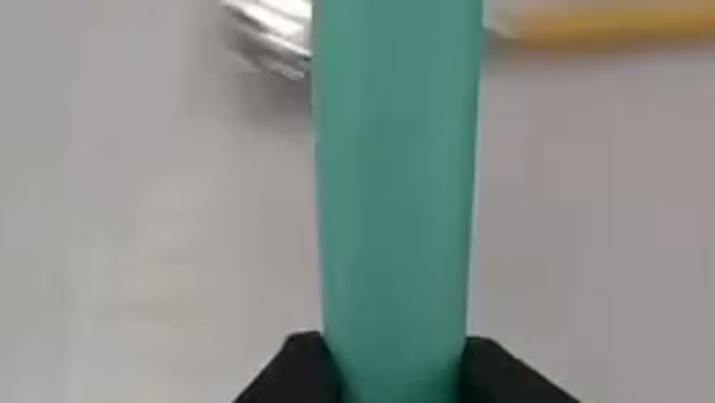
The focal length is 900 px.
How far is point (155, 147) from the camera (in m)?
0.303
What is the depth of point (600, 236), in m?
0.281
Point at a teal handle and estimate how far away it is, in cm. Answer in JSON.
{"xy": [398, 37], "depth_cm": 8.6}
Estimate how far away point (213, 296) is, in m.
0.274
